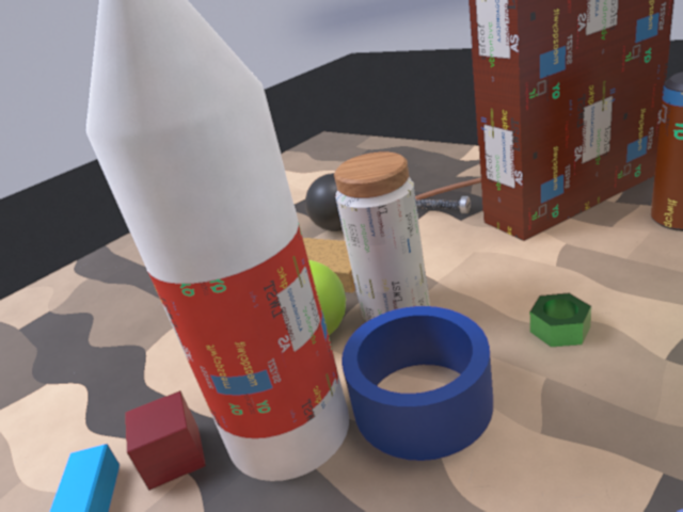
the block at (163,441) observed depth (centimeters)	34.6
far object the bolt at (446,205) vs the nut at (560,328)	bolt
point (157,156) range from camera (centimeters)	23.6
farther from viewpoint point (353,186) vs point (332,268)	point (332,268)
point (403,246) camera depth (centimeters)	41.1
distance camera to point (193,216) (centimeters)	25.1
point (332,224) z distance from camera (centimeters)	59.8
